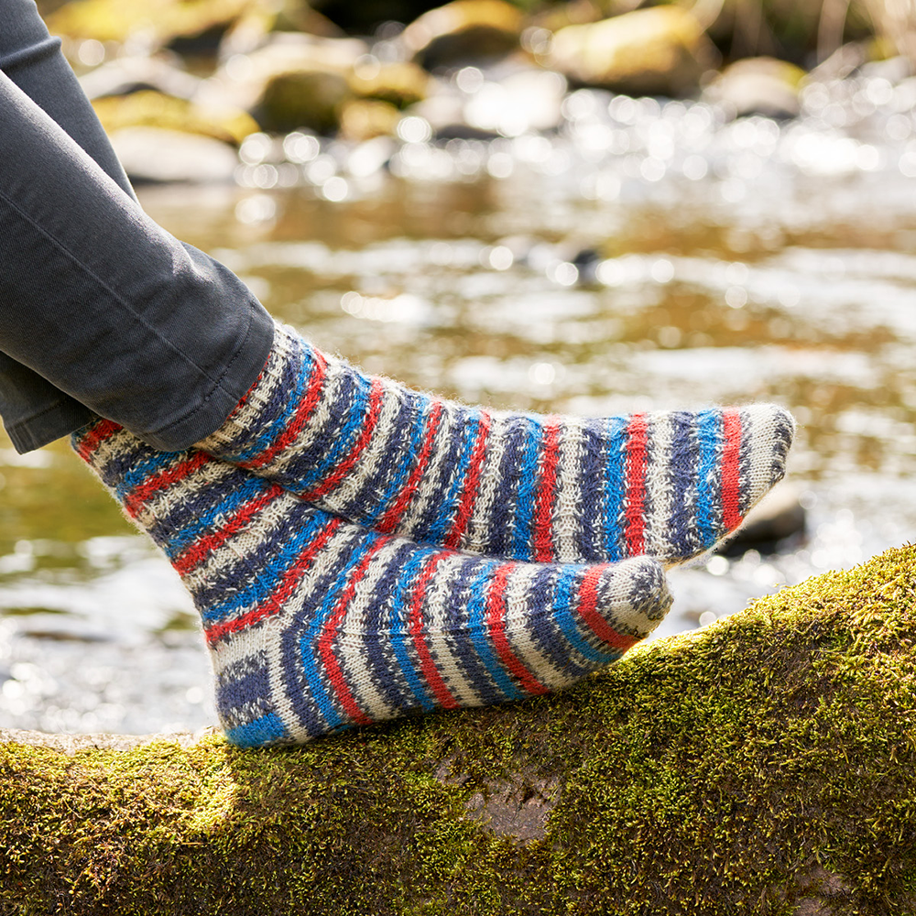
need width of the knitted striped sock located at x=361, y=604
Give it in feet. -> 0.3 ft
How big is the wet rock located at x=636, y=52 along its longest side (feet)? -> 1.6 ft
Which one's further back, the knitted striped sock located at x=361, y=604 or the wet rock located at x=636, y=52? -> the wet rock
